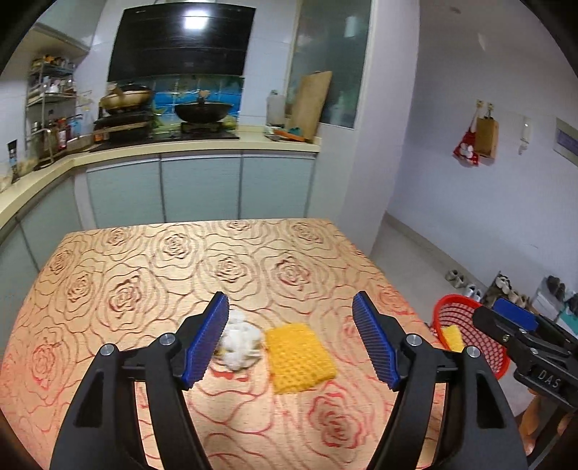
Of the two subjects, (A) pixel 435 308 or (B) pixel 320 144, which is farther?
(B) pixel 320 144

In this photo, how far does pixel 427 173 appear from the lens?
5.926 ft

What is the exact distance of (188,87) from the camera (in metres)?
1.037

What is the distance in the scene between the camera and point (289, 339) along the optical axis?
0.730 feet

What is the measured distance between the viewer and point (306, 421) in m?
0.158

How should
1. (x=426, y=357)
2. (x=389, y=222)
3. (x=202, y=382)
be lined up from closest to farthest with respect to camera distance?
(x=426, y=357), (x=202, y=382), (x=389, y=222)

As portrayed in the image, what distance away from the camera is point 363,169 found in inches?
35.65

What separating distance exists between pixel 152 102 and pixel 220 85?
44.9cm

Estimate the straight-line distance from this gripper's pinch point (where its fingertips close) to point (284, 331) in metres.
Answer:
0.122

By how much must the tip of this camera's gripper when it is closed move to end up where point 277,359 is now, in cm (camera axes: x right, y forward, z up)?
(-1.1, 7.2, -8.5)

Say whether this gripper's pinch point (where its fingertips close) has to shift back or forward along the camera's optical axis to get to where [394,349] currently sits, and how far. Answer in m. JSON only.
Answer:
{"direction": "back", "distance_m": 0.062}

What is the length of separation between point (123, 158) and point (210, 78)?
2.633 feet

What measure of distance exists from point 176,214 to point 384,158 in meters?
0.994

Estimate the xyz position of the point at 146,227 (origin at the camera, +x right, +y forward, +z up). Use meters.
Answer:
(-0.294, 0.392, 0.026)

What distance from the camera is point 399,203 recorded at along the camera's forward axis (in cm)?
220.3

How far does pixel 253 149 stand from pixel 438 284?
1.632m

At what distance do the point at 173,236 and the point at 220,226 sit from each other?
0.324 feet

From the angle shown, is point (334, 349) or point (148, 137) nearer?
point (334, 349)

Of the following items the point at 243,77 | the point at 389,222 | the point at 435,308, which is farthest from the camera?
the point at 389,222

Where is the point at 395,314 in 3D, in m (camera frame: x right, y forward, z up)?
(0.160, 0.294, -0.111)

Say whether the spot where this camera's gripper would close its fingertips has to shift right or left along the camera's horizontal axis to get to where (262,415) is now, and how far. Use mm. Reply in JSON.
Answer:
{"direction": "left", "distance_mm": 24}

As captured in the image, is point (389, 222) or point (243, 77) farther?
point (389, 222)

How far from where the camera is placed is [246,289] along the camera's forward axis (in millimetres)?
303

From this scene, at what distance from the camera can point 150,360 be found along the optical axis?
0.058 meters

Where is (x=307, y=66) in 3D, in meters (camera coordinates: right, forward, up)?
(0.113, 1.036, 1.044)

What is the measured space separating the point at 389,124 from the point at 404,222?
5.247 feet

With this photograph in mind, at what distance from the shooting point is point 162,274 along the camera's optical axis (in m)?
0.296
